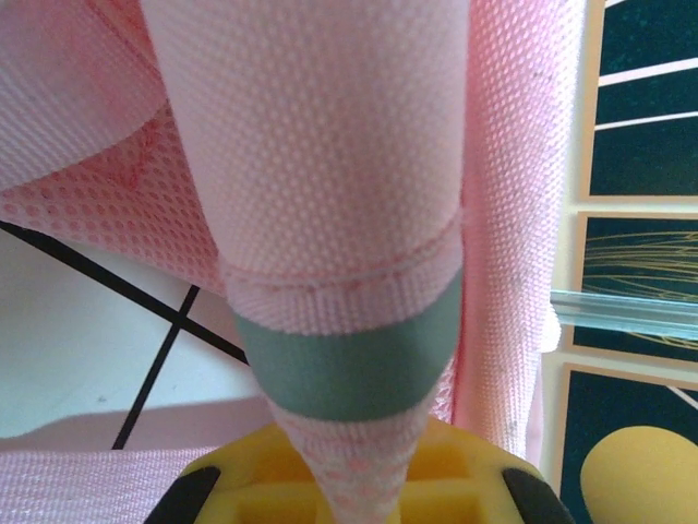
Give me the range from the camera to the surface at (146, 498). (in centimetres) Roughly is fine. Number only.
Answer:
13
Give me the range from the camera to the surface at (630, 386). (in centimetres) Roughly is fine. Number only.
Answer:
65
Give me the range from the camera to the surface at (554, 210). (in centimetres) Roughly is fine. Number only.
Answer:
7
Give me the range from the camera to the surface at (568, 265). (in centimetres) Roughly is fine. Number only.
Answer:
64
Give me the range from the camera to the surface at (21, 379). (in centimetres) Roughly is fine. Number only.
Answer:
10
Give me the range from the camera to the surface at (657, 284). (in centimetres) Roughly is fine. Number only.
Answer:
62
